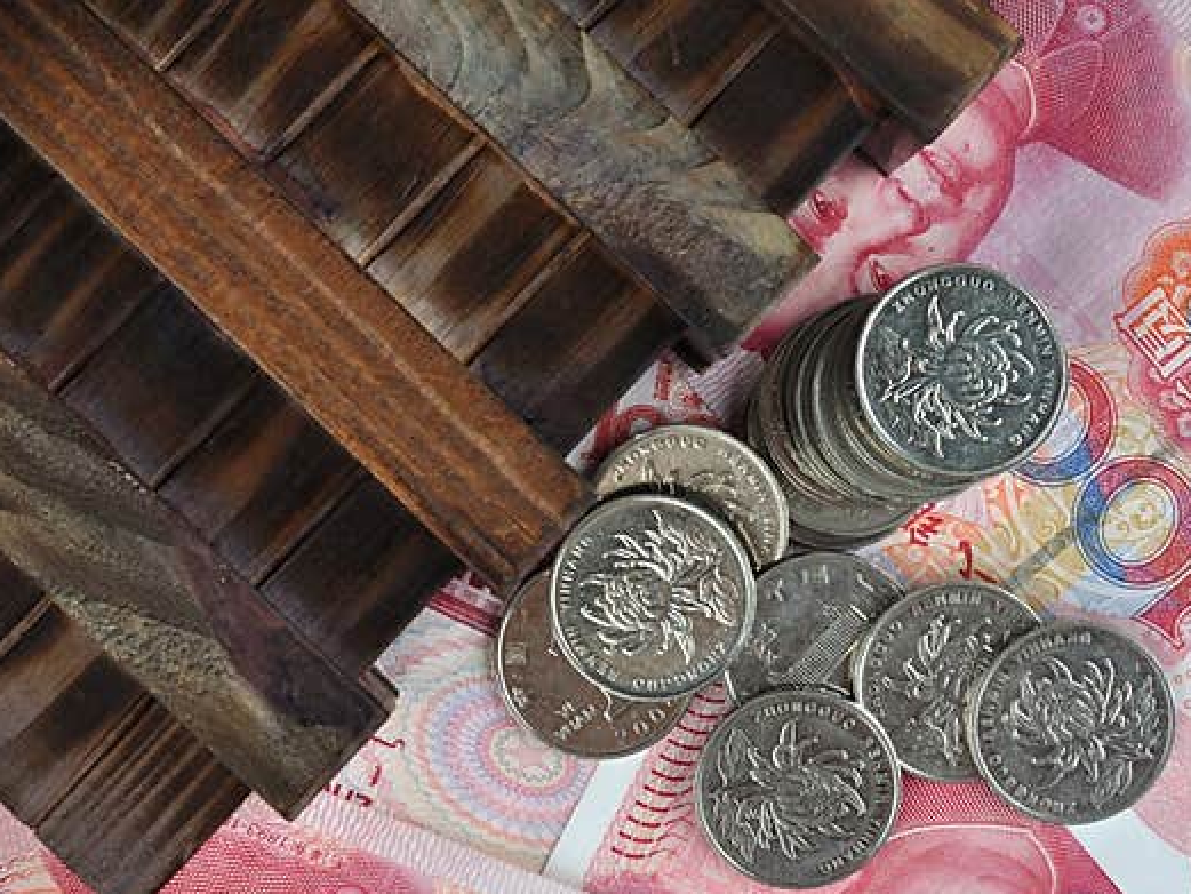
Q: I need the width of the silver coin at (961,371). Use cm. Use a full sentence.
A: Edge to edge, the silver coin at (961,371) spans 2.5 centimeters.
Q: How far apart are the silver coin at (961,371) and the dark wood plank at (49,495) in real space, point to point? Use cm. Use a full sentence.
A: The distance of the silver coin at (961,371) from the dark wood plank at (49,495) is about 11.1 centimeters.
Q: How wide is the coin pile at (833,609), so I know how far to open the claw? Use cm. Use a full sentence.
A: From the image, the width of the coin pile at (833,609) is estimated at 7.8 centimeters.
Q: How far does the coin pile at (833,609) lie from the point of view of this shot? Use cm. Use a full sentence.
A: Along the camera's viewing axis, the coin pile at (833,609) is 33.1 centimeters out.
